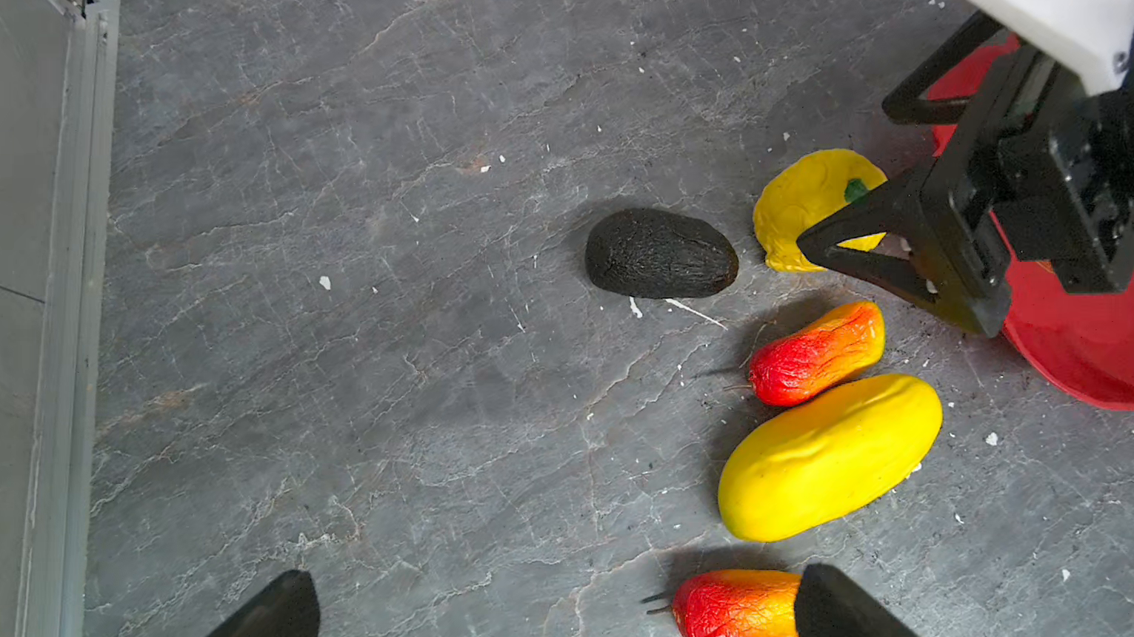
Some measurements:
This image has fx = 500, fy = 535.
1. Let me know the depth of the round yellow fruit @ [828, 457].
255mm.
